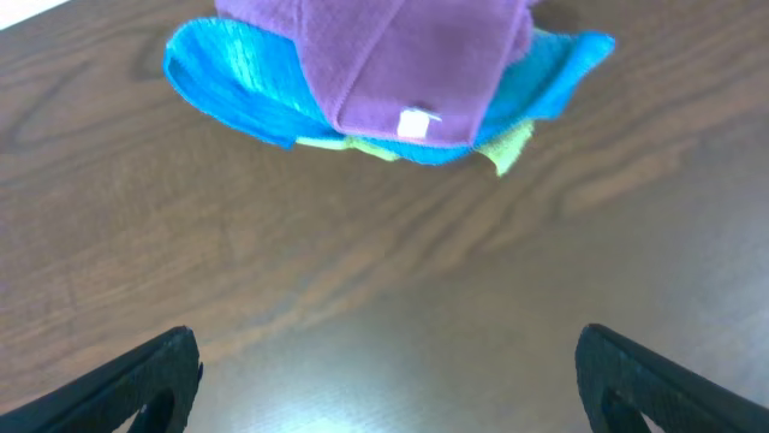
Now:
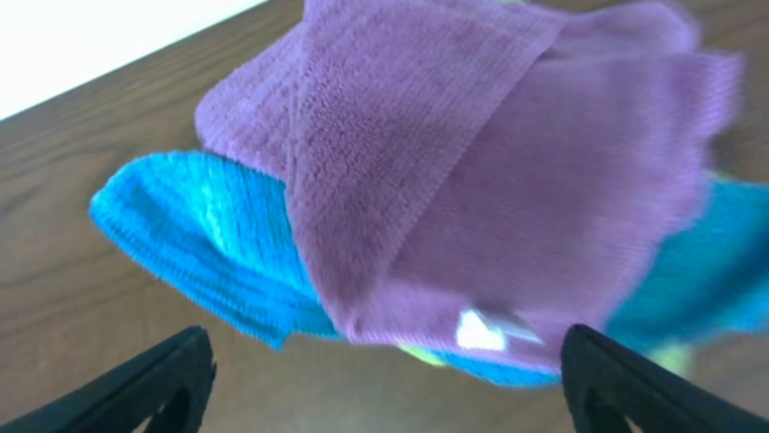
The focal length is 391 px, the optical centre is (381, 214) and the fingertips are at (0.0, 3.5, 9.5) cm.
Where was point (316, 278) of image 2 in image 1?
[314, 85]
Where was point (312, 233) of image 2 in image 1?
[312, 56]
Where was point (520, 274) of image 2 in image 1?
[432, 85]
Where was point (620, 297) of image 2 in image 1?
[488, 101]
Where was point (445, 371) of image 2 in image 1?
[394, 164]
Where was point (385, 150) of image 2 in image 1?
[353, 7]
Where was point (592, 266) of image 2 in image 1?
[472, 80]
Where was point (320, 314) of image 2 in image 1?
[314, 127]
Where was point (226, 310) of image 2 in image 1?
[253, 128]
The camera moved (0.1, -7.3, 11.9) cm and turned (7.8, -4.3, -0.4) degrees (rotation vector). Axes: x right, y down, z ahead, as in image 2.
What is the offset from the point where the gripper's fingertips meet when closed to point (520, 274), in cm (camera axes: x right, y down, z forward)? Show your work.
In image 1: (432, 85)
Lens distortion: small
With the camera's turn undone = (432, 85) rotated by (-7.8, 4.3, 0.4) degrees = (461, 141)
Parallax in y = 141 - 274 = -133 px
Pixels from centre = 141 - 214 = -73 px
Depth = (focal length × move down - pixels from centre × move ahead) / parallax = (391 × (-7.3) - (-73) × 11.9) / (-133) = (-2854.3 - (-868.7)) / (-133) = -1985.6 / (-133) = 14.9 cm
Right of the camera = (x - centre x) × depth / focal length = (520 - 381) × 14.9 / 391 = 5.3 cm
Down from the camera = (y - centre y) × depth / focal length = (274 - 214) × 14.9 / 391 = 2.3 cm
Offset = (right, down, depth) - fingertips = (5.3, 2.3, 14.9) - (0.0, 3.5, 9.5) = (5.3, -1.2, 5.4) cm
Would the fingertips close on that exact spot? no
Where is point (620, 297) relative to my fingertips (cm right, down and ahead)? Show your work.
In image 1: (488, 101)
Lens distortion: small
With the camera's turn undone = (488, 101) rotated by (-7.8, 4.3, 0.4) degrees = (517, 156)
Parallax in y = 156 - 297 = -141 px
Pixels from centre = 156 - 214 = -58 px
Depth = (focal length × move down - pixels from centre × move ahead) / parallax = (391 × (-7.3) - (-58) × 11.9) / (-141) = (-2854.3 - (-690.2)) / (-141) = -2164.1 / (-141) = 15.3 cm
Right of the camera ≈ 9.5 cm
Down from the camera ≈ 3.3 cm
Offset = (right, down, depth) - fingertips = (9.5, 3.3, 15.3) - (0.0, 3.5, 9.5) = (9.5, -0.2, 5.8) cm
Would the fingertips close on that exact spot? no
